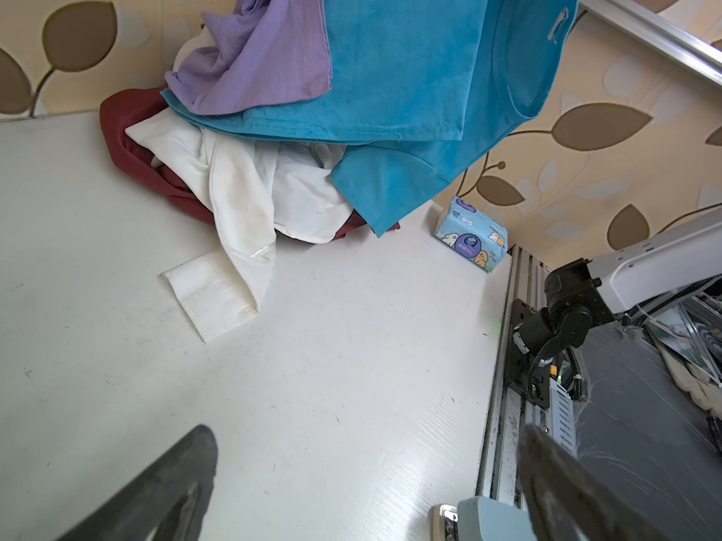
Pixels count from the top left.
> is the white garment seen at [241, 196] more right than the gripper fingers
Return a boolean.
false
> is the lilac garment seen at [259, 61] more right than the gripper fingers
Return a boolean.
false
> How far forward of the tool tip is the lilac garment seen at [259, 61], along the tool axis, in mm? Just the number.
331
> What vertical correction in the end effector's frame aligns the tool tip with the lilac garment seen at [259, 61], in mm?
up 130
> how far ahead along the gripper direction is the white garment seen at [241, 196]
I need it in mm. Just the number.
306
